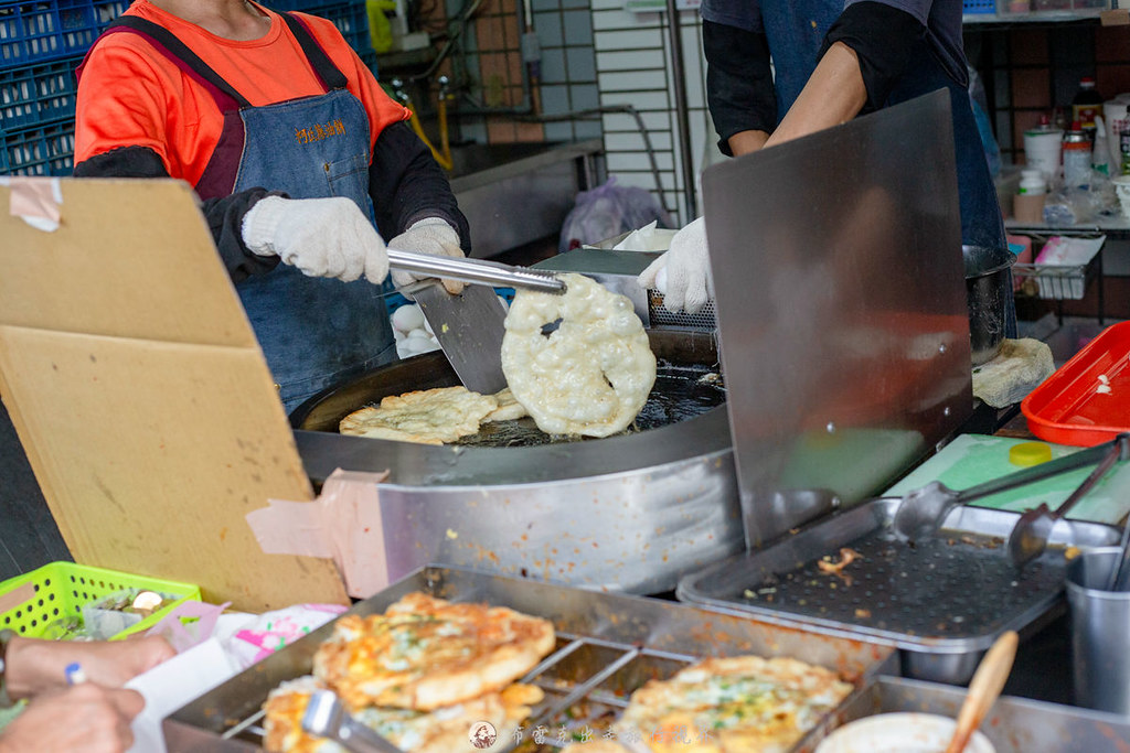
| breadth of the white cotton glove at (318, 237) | 0.09 m. |
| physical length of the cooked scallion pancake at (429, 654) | 0.22 m. |
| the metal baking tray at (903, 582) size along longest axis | 0.43 m. |
